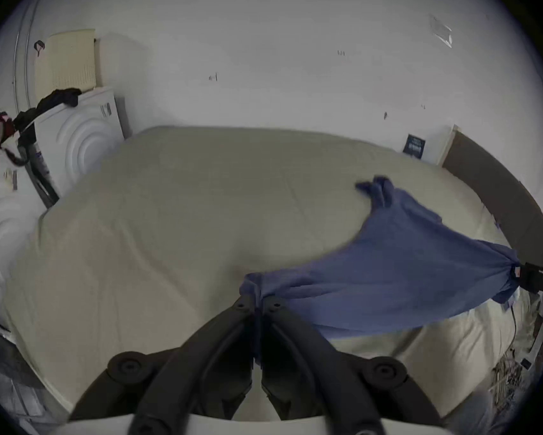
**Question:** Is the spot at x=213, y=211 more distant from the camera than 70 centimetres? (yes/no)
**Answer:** No.

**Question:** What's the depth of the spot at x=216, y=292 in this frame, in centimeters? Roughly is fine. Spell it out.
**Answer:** Twenty-three centimetres.

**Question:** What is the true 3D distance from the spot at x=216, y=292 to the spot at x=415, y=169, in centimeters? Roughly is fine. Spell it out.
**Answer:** Ninety-nine centimetres.

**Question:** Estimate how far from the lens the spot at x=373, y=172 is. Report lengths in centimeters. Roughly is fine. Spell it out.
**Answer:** Fifty-seven centimetres.

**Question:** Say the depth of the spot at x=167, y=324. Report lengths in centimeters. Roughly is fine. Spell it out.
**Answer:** Eighteen centimetres.

